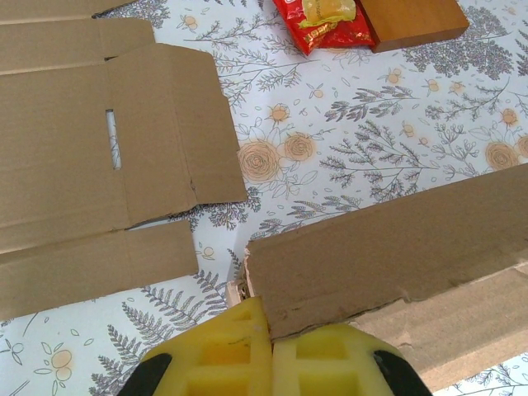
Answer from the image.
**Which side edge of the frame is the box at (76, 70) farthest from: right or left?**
right

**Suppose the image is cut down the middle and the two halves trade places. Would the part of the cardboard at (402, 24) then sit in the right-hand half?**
no

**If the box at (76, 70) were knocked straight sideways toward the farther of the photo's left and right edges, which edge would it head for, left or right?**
right

